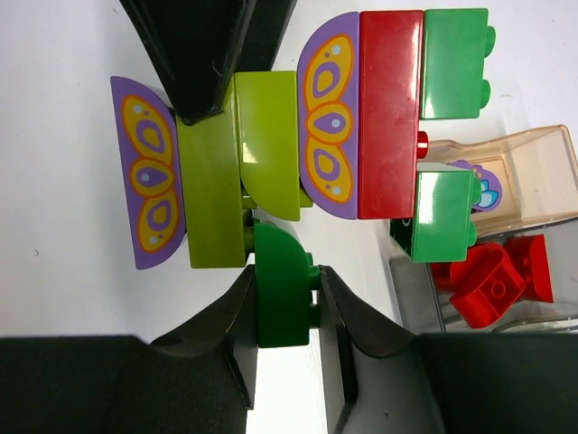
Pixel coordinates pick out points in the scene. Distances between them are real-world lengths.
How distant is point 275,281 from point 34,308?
22.0cm

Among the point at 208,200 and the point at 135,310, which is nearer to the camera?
the point at 208,200

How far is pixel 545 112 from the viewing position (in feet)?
1.277

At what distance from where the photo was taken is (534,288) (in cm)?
31.5

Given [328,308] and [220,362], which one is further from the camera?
[328,308]

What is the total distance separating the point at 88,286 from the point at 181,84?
21.5cm

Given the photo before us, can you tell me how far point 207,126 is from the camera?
11.2 cm

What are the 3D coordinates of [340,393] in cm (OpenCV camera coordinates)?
(1.0, 3.7, 7.6)

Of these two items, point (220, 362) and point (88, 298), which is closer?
point (220, 362)

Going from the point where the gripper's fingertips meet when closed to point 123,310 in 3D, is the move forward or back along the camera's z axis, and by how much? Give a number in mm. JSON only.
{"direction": "forward", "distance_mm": 112}

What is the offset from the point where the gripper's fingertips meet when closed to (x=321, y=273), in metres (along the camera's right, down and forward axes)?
(0.012, -0.003, -0.020)

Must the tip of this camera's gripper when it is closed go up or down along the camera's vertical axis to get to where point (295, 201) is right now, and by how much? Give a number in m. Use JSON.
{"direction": "up", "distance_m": 0.028}

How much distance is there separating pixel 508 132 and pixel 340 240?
8.93 inches

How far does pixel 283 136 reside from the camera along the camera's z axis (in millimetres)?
114

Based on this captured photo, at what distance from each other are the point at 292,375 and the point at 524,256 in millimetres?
235

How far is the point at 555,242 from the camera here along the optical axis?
31.9cm

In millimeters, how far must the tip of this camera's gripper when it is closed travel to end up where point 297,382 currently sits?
174

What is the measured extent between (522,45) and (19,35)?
1.592 feet

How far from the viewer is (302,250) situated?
12.3 cm

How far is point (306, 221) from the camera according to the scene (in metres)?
0.305

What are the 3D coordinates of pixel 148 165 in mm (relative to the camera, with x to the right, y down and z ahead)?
(-48, -18, 115)

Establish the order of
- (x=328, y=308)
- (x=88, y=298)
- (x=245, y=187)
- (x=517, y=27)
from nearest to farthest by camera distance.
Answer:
(x=328, y=308) < (x=245, y=187) < (x=88, y=298) < (x=517, y=27)

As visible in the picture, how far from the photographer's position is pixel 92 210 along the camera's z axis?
0.870ft

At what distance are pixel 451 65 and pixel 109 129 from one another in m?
0.256

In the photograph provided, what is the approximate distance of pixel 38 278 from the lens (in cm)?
25.1

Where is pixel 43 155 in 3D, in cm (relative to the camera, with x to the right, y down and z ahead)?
(-18.8, -4.9, 26.2)

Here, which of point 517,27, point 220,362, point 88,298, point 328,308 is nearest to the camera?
point 220,362
